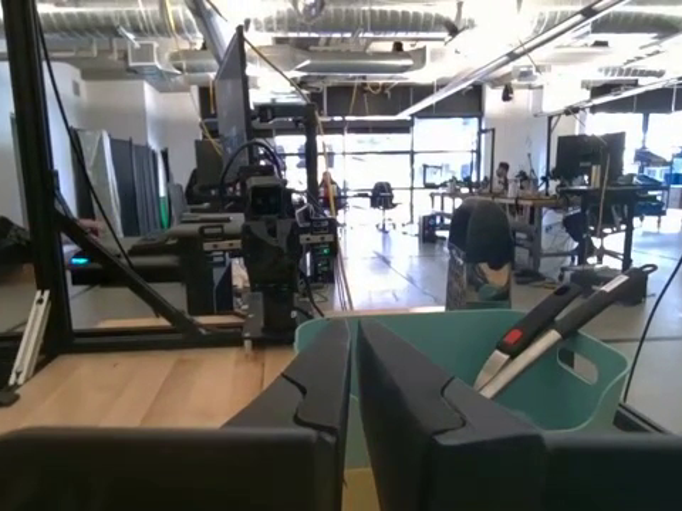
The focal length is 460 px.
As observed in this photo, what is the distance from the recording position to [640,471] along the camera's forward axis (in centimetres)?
3.6

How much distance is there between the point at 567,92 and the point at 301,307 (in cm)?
542.3

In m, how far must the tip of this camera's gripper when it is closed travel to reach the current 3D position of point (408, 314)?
0.398

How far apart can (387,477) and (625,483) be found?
4.9cm

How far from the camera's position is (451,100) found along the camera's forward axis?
5.131m

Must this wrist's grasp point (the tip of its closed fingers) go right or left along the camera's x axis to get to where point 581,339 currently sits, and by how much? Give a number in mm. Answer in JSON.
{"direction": "right", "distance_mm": 223}

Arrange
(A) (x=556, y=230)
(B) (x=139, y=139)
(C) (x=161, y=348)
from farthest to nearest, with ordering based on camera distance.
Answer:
(B) (x=139, y=139), (A) (x=556, y=230), (C) (x=161, y=348)

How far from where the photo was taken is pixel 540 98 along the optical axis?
518.2 centimetres

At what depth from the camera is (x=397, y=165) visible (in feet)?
16.788

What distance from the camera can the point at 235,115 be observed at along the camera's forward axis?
127.6 cm

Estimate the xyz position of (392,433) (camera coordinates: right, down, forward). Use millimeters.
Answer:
(8, 29, 74)

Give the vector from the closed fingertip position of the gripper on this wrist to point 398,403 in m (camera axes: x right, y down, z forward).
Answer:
(0.005, 0.004, -0.038)

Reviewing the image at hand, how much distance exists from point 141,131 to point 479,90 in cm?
375.7

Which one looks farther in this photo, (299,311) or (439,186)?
(439,186)

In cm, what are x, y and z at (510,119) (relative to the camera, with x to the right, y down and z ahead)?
(187.1, -150.0, 519.3)

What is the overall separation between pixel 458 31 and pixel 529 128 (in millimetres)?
1661

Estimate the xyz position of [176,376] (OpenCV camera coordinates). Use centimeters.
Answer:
(-22.8, 16.8, 62.3)

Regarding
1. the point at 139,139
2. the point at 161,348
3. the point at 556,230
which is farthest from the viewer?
the point at 139,139

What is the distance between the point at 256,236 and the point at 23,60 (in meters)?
0.423

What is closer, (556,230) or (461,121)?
(556,230)

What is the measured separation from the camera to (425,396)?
0.069m

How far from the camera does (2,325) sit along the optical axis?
727mm

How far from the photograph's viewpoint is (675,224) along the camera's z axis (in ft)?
16.238

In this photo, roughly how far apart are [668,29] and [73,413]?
5152 millimetres

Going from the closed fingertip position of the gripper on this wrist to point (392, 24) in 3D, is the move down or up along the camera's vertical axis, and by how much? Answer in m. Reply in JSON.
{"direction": "up", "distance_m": 2.011}

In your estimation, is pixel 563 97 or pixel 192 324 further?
pixel 563 97

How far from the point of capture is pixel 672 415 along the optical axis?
2.034 metres
